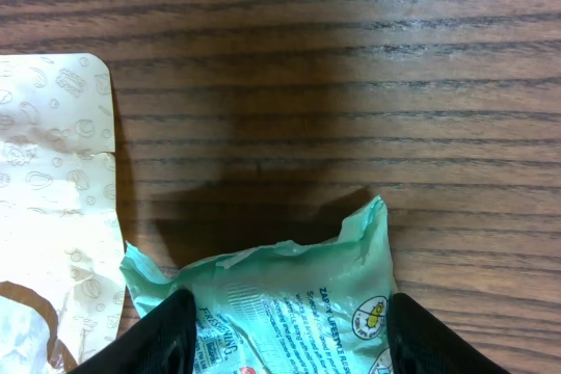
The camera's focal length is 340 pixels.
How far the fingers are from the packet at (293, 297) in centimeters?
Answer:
0.8
